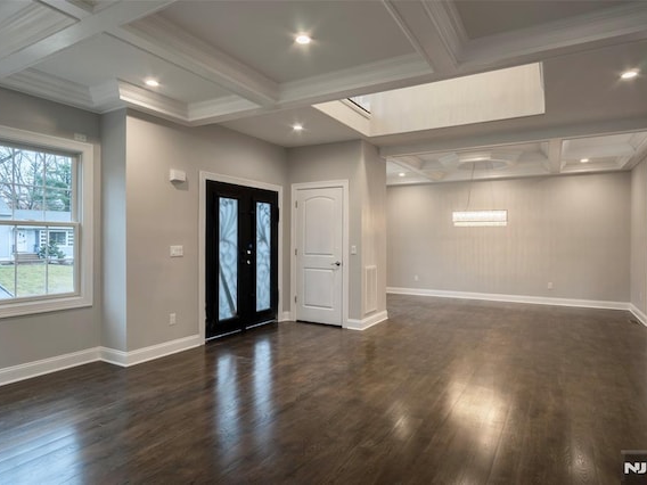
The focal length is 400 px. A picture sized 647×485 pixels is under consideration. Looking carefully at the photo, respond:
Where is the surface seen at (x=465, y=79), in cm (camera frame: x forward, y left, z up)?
(482, -172, 198)

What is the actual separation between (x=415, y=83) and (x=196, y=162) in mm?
2776

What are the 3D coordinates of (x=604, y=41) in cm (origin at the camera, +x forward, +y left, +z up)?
(273, -194, 139)

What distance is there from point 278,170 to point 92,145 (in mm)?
2650

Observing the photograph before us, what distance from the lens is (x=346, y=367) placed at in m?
4.12

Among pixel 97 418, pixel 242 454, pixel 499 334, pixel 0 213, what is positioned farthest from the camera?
pixel 499 334

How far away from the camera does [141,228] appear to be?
169 inches

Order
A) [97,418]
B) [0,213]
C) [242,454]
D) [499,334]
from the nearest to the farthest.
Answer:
[242,454] → [97,418] → [0,213] → [499,334]

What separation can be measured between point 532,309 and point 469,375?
4.37 meters

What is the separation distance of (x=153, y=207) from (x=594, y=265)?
309 inches

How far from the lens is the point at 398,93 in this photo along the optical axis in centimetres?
532

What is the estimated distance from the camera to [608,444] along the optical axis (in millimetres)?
2518

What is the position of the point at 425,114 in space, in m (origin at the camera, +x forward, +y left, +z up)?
(5.15, -1.32, 1.66)

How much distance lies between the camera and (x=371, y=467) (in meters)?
2.30

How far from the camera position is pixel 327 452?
2460 mm

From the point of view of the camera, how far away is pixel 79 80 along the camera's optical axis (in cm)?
390

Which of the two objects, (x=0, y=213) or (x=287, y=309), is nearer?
(x=0, y=213)

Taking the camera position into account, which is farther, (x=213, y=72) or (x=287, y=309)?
(x=287, y=309)

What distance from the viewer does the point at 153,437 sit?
2.65 m

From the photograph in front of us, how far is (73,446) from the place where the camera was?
8.33ft

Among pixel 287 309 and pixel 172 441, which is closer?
pixel 172 441

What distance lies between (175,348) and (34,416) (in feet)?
5.60

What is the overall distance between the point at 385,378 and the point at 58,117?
13.6 ft
